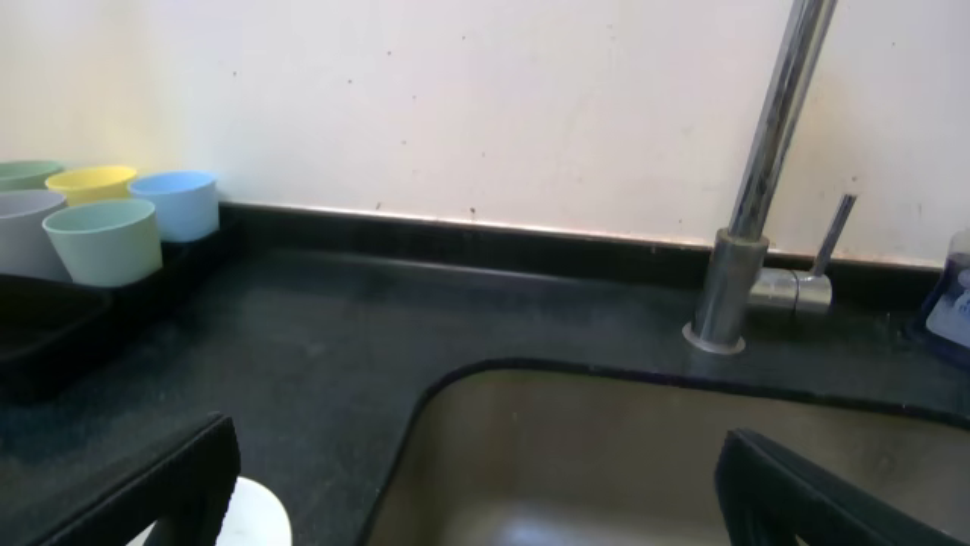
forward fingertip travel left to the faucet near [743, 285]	259 millimeters
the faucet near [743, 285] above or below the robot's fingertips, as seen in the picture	above
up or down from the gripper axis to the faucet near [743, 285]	down
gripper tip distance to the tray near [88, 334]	378 millimeters
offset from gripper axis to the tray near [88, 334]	286 millimeters to the left / 129 millimeters down
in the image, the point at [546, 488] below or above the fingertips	below
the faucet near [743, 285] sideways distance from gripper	193 millimeters to the right
